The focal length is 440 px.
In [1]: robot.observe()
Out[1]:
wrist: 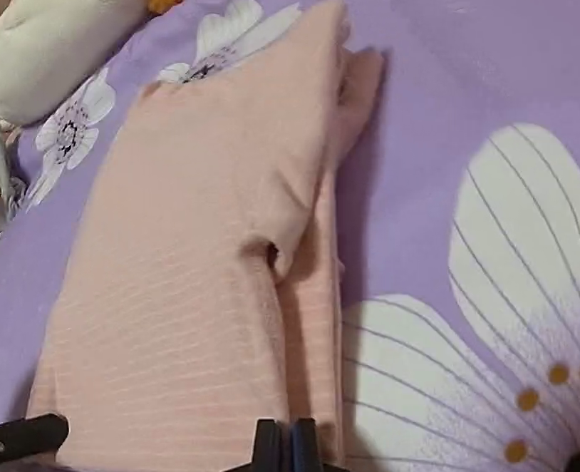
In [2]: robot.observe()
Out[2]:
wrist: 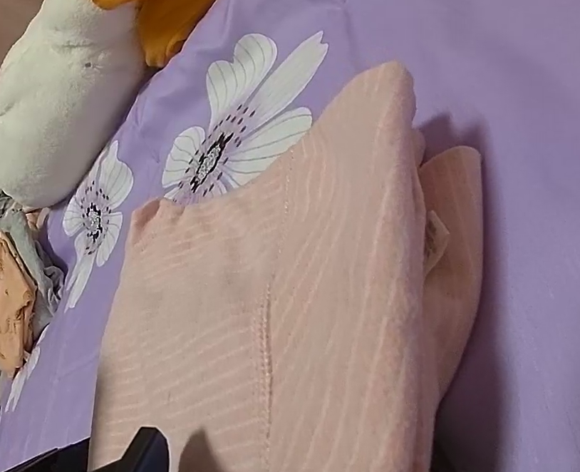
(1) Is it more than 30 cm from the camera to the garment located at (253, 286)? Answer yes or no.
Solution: no
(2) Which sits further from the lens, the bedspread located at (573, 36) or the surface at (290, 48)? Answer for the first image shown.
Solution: surface at (290, 48)
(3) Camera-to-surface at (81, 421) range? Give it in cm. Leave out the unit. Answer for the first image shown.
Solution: 16.9
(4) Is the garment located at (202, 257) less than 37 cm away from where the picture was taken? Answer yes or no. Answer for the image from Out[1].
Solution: yes
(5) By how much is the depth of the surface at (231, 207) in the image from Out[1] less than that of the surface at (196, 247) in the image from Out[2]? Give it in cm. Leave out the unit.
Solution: 2.8
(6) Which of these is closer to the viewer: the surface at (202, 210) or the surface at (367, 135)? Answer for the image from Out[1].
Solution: surface at (202, 210)
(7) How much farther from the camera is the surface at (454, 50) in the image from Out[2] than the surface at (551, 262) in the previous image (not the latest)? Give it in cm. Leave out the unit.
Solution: 6.9
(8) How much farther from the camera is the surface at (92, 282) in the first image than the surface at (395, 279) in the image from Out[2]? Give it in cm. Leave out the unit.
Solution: 11.5
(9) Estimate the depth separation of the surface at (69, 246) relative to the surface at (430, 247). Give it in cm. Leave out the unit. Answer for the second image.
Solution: 53.2
